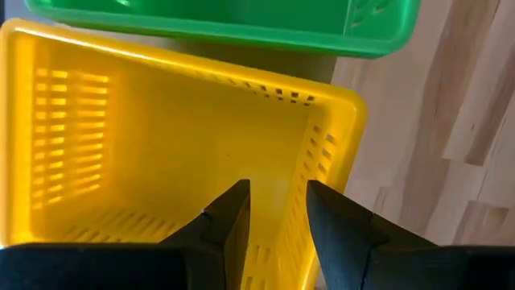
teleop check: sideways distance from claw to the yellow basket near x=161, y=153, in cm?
9.7 to the left

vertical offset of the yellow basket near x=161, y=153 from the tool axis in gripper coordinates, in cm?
2.7 down

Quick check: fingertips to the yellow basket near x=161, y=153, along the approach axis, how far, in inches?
4.6

